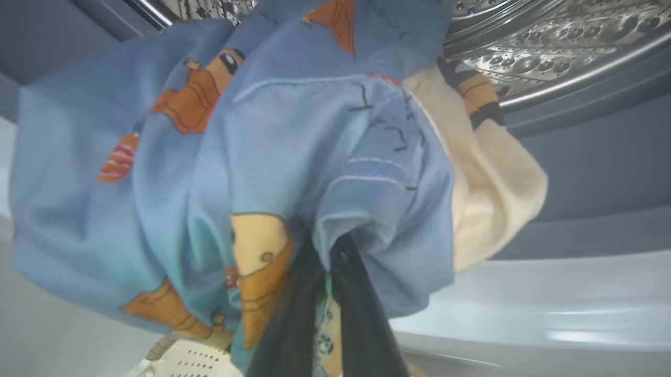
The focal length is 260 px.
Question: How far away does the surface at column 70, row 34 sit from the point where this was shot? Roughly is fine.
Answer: 9 centimetres

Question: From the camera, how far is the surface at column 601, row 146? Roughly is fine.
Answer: 8 centimetres

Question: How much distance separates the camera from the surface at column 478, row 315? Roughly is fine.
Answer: 14 centimetres

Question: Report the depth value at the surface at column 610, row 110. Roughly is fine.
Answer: 9 centimetres

